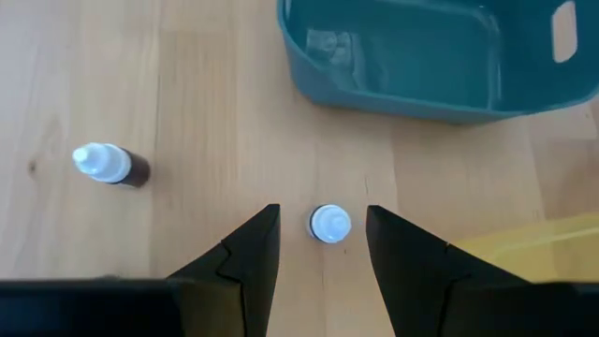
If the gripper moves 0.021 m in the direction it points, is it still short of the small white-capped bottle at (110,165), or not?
Yes.

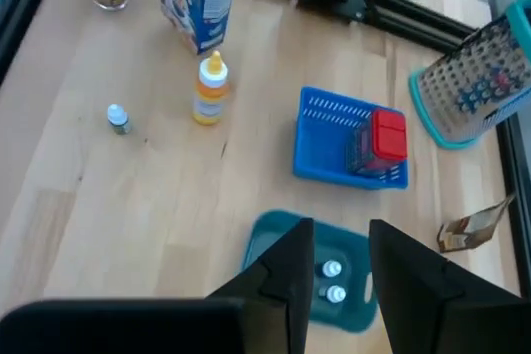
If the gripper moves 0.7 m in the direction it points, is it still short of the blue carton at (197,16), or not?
No.

